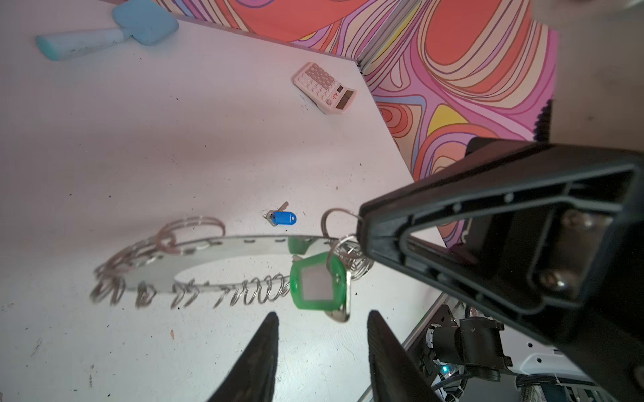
Measure the gap from the fingertips to the blue tag located at x=282, y=218. Reply in plain English. -> About 12.0 inches.
